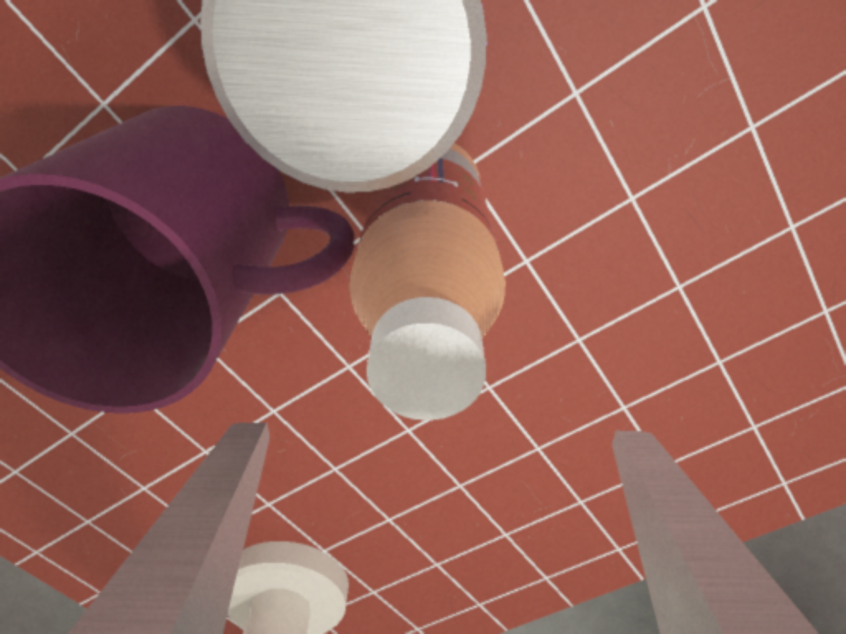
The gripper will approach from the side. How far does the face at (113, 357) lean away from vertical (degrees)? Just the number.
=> 0
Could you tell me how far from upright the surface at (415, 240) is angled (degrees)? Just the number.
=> 22
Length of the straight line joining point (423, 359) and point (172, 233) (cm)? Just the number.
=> 9
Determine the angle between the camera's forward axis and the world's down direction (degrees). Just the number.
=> 31
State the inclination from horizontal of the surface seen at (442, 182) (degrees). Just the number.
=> 90
